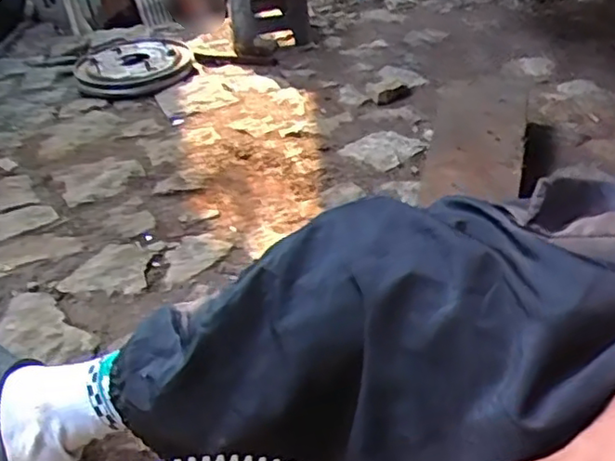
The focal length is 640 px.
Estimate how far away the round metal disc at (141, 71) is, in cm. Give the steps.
Edges: (73, 72), (193, 62)
Physical size ~ 30.1 cm
Size in pixels = sqrt((193 - 73)**2 + (72 - 62)**2) = 120 px
Depth = focal length * physical size / size in pixels = 640 * 30.1 / 120 = 160.5 cm
